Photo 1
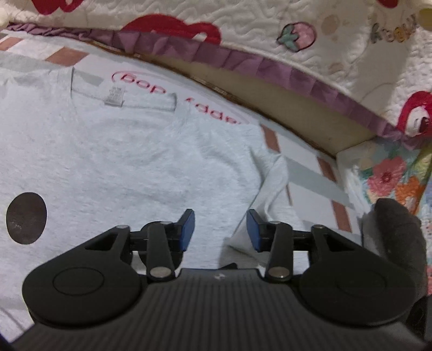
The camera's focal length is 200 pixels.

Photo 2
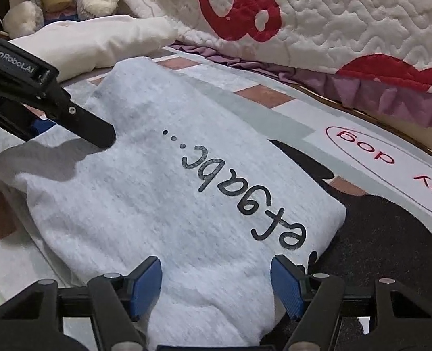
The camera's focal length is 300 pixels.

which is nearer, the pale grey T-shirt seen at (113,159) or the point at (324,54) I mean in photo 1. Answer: the pale grey T-shirt seen at (113,159)
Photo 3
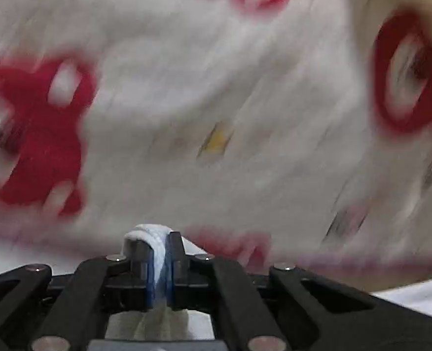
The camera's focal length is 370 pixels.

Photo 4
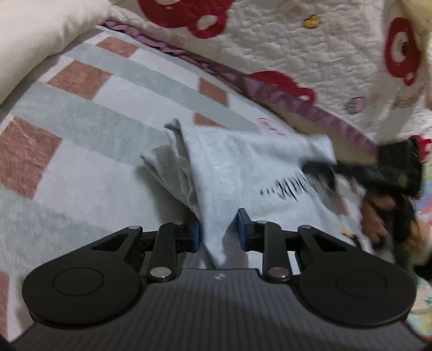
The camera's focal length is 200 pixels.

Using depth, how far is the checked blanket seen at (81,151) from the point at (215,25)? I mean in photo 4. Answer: about 339 mm
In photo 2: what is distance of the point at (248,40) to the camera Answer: about 506 mm
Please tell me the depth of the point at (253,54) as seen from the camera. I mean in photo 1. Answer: about 324 mm
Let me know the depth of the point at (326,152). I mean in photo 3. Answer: about 517 mm
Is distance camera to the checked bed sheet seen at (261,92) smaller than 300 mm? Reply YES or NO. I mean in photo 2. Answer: NO
